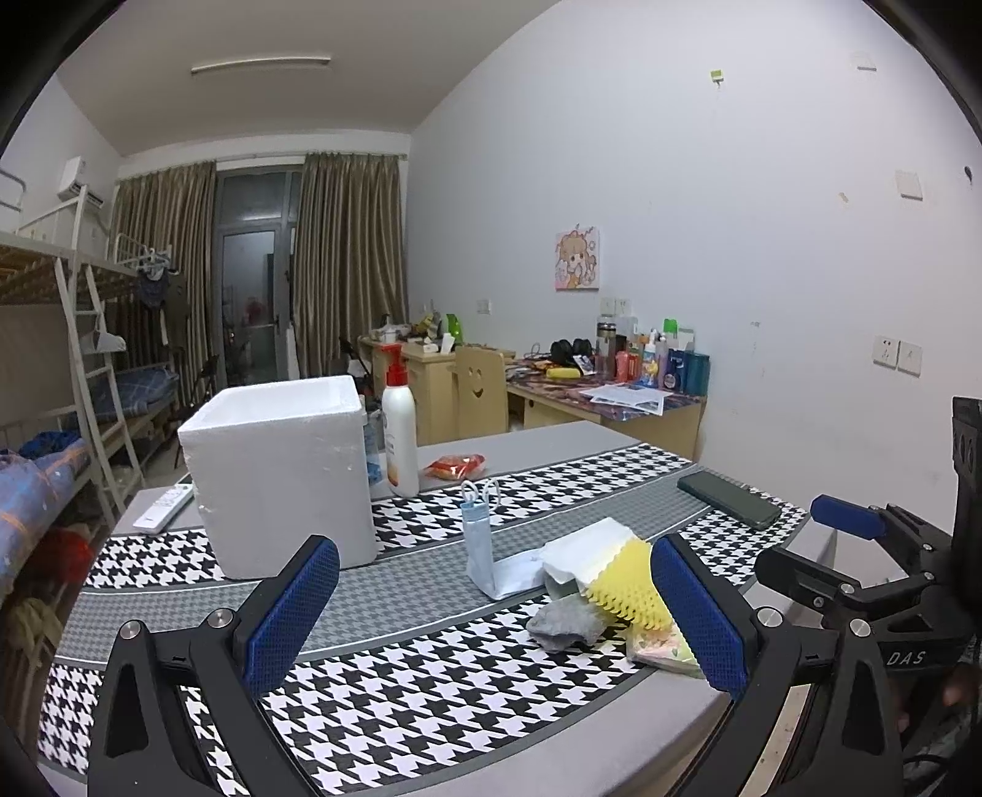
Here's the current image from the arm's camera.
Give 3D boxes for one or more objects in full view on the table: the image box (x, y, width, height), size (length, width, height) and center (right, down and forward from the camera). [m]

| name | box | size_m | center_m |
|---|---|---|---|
| gray cloth | [526, 593, 90, 59] | [0.052, 0.047, 0.034] | [0.059, 0.171, 0.240] |

